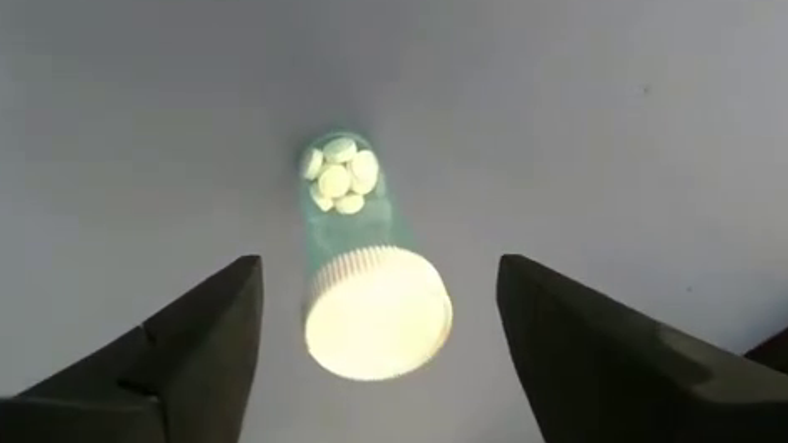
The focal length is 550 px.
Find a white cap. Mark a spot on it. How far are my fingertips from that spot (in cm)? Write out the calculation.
Where the fingertips would meet: at (395, 284), depth ≈ 10.9 cm
White cap: at (377, 315), depth ≈ 9.5 cm
Ahead = object depth - fingertip depth = 9.5 - 10.9 = -1.4 cm
Right of the fingertips ≈ -0.5 cm
Down from the fingertips ≈ 0.3 cm
Total distance = sqrt(ahead^2 + right^2 + down^2) = sqrt((-1.4)^2 + (-0.5)^2 + 0.3^2) = 1.5 cm
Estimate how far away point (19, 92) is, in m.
0.130
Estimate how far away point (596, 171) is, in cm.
15.6
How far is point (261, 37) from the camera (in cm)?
13.0
